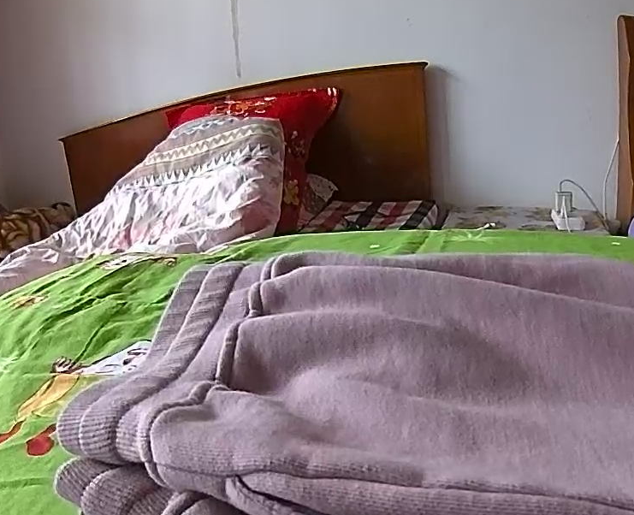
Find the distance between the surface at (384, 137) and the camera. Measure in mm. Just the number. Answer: 1743
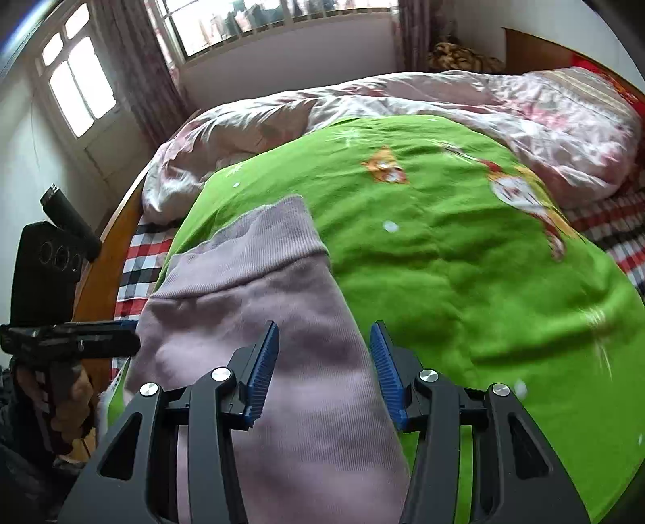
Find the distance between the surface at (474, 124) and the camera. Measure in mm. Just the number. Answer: 372
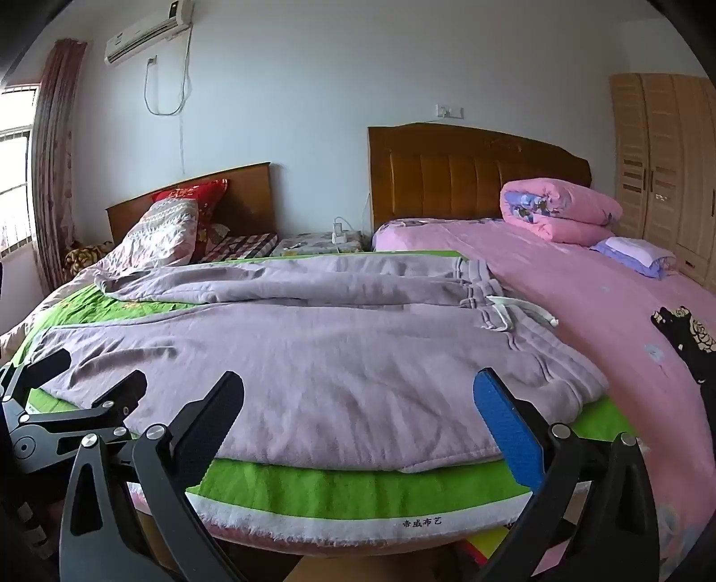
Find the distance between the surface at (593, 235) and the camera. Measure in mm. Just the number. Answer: 1058
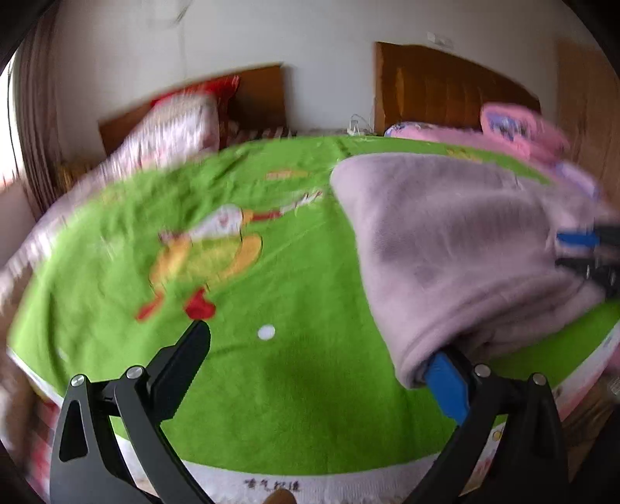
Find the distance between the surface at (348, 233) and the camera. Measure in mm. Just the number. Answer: 206
